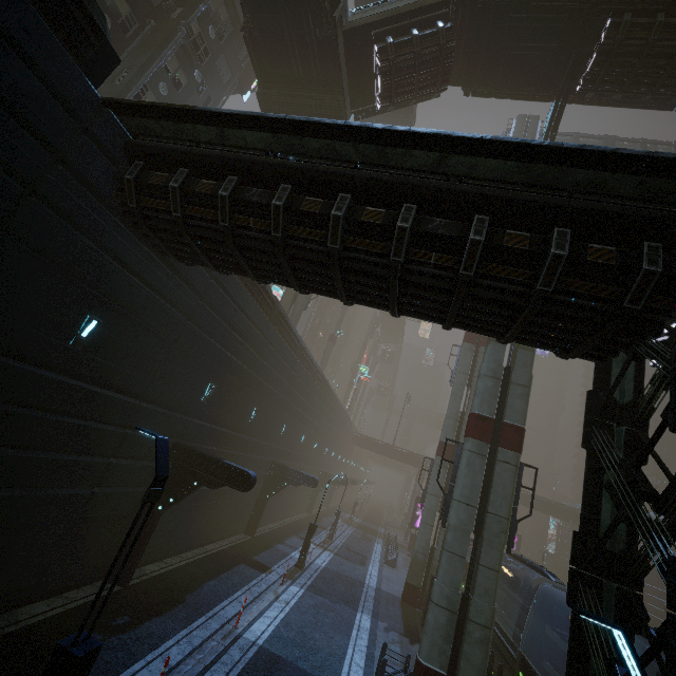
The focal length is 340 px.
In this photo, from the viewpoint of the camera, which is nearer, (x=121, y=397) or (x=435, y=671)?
(x=121, y=397)

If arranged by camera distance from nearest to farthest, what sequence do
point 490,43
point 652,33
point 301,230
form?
point 301,230
point 652,33
point 490,43

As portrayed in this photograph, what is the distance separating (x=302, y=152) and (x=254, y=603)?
54.7 ft

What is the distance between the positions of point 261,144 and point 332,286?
358 cm

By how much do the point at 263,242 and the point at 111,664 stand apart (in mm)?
11071

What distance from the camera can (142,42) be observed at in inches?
754

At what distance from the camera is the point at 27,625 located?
864 cm

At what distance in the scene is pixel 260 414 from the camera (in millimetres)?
20906

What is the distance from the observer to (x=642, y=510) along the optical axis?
5406mm

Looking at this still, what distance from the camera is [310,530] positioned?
20.8m

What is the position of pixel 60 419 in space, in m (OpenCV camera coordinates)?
(-7.20, 2.12, 8.77)

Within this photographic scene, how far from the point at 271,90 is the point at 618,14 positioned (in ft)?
59.9

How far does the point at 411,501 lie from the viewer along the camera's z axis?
5378 cm

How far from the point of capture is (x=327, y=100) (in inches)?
809

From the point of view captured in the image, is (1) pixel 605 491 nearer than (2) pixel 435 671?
Yes

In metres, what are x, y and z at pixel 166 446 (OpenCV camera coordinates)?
(-3.26, 2.06, 6.42)

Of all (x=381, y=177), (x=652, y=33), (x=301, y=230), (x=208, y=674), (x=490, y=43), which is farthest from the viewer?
(x=490, y=43)

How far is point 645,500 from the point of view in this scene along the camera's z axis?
5.39 m

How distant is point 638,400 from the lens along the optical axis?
7312mm

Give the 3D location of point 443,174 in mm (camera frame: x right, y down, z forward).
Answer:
(2102, -3265, 6762)

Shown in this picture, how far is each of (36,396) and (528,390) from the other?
16798mm

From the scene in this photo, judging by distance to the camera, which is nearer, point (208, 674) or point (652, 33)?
point (208, 674)

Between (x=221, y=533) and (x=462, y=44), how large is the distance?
31916mm
